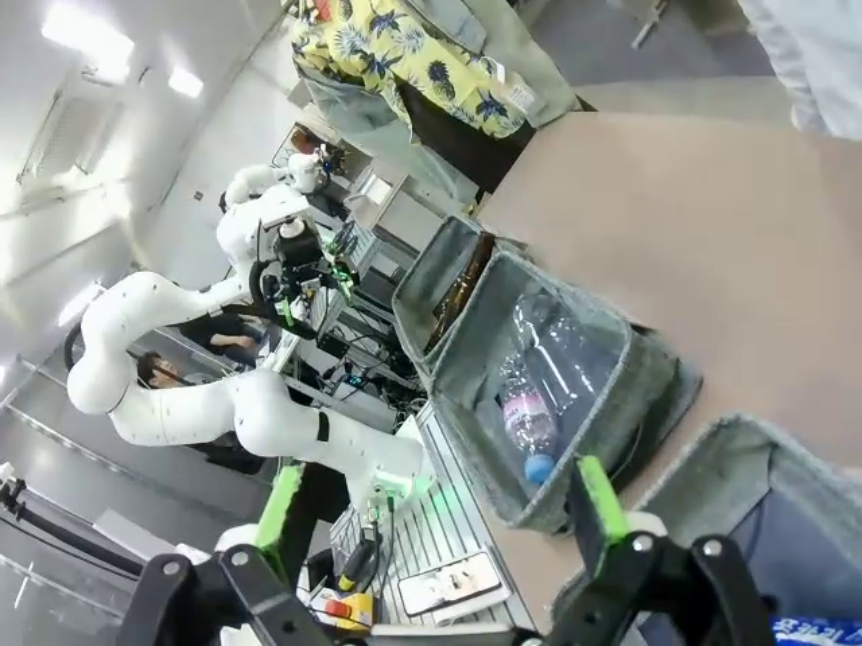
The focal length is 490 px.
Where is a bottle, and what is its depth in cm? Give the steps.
Position in the image: (531, 429)
Endpoints: (505, 430), (547, 412)
Span in pixels = √((547 - 505)² + (430 - 412)²) = 46 px
True span ≈ 5.2 cm
Depth = focal length · true span / span in pixels = 490 · 5.2 / 46 = 55.4 cm
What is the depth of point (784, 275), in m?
0.37
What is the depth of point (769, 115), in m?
1.40
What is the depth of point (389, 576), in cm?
89.2
